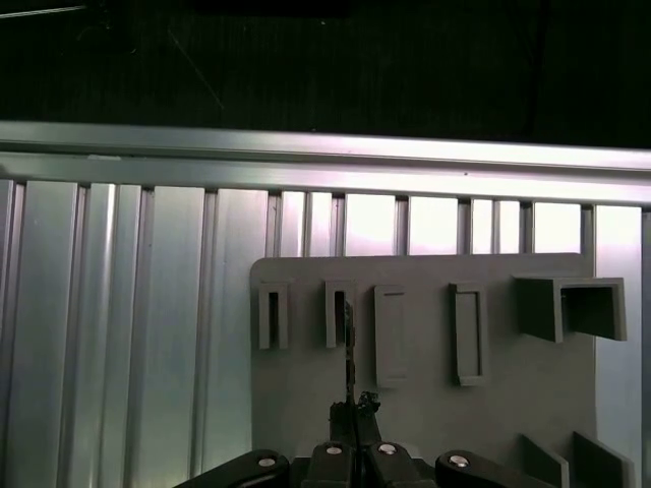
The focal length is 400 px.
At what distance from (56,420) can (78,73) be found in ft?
3.621

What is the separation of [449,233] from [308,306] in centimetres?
9.8

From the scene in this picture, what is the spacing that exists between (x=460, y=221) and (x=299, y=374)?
13.7cm

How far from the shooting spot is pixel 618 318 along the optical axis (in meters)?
0.206

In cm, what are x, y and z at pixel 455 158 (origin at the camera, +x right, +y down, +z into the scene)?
(8.1, -5.7, 25.2)

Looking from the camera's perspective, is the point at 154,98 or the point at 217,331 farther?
the point at 154,98

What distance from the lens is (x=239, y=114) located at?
1.054 meters

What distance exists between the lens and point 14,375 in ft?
0.785

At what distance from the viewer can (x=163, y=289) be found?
243 mm

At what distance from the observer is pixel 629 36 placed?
110.4cm

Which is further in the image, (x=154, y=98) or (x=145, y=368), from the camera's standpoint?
(x=154, y=98)

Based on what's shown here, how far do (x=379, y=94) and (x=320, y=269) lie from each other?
94.3 centimetres

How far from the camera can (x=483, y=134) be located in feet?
3.515

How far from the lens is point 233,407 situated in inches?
9.48

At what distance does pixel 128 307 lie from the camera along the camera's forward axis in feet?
0.796

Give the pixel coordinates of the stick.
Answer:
[349, 341]

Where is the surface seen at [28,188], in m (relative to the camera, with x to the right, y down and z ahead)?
(-0.182, -0.037, 0.245)
